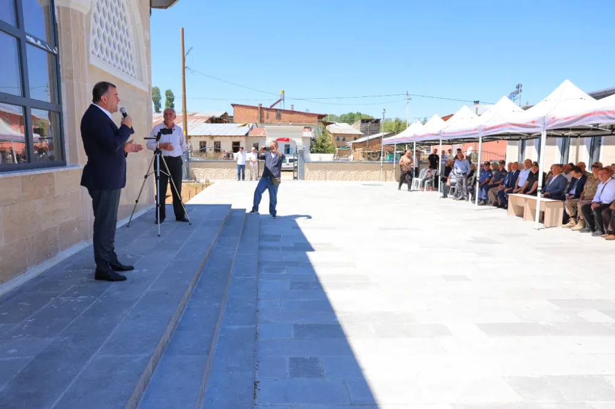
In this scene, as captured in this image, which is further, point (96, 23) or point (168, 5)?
point (168, 5)

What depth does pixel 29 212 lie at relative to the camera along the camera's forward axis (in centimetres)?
363

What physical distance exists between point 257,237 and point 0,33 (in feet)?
13.8

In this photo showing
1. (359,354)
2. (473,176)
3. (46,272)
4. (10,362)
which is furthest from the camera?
(473,176)

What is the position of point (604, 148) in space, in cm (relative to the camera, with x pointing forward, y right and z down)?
(1311, 984, -185)

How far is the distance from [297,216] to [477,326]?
19.6 ft

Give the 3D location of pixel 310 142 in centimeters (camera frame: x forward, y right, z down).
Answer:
(4525, 39, -707)

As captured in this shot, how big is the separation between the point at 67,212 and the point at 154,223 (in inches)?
67.6

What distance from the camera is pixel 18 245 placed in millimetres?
3471

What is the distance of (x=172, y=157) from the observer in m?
5.83

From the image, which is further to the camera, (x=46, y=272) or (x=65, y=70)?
(x=65, y=70)

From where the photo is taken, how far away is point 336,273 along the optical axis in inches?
196

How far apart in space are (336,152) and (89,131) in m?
45.0

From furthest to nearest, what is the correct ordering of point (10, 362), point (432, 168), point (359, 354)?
point (432, 168) > point (359, 354) > point (10, 362)

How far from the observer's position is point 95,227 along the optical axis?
3.34 meters

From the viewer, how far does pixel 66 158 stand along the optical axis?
4465 millimetres

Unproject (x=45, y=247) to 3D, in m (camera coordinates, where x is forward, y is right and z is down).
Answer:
(3.87, -2.56, 0.42)

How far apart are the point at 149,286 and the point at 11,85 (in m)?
2.22

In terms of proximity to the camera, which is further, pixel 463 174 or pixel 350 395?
pixel 463 174

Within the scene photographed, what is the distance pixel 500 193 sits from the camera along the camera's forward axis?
35.3ft

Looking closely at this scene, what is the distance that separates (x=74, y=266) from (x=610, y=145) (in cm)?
1523

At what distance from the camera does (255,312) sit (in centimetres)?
361

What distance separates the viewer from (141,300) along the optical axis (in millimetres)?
3055
